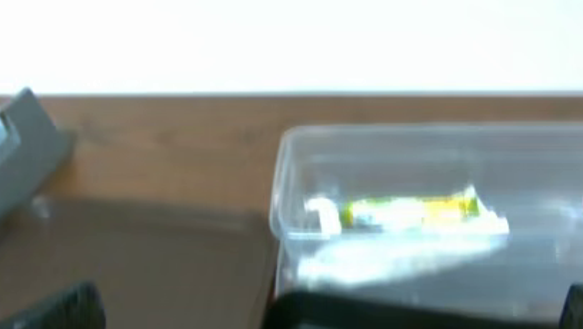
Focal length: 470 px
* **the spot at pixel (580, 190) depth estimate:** 17.5 inches.
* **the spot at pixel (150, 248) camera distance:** 18.6 inches.
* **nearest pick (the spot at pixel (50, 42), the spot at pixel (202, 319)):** The spot at pixel (202, 319).
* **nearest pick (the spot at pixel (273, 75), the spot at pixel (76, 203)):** The spot at pixel (76, 203).
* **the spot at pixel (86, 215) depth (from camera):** 20.2 inches.
